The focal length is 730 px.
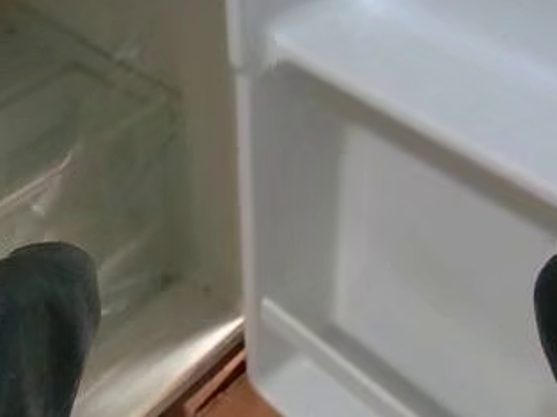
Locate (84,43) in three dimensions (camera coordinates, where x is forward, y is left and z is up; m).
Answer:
(0.609, 0.163, 0.137)

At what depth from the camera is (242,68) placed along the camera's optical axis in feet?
1.211

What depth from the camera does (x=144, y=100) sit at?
592 mm

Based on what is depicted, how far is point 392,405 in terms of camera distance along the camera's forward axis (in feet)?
1.497

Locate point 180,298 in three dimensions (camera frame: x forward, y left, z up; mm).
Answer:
(712, 98, -91)

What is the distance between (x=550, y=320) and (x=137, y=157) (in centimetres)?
53.9

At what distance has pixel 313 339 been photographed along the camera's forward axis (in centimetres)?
49.9

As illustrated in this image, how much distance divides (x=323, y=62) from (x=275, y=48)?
0.159ft

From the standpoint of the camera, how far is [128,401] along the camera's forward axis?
64.1 cm

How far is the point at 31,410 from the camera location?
0.077m

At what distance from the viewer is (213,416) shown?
2.298ft

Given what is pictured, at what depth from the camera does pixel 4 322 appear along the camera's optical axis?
7.1cm

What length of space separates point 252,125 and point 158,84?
0.202m

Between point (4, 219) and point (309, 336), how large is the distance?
24.1cm

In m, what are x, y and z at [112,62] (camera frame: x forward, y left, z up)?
(0.597, 0.137, 0.118)

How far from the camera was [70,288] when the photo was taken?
0.298 ft
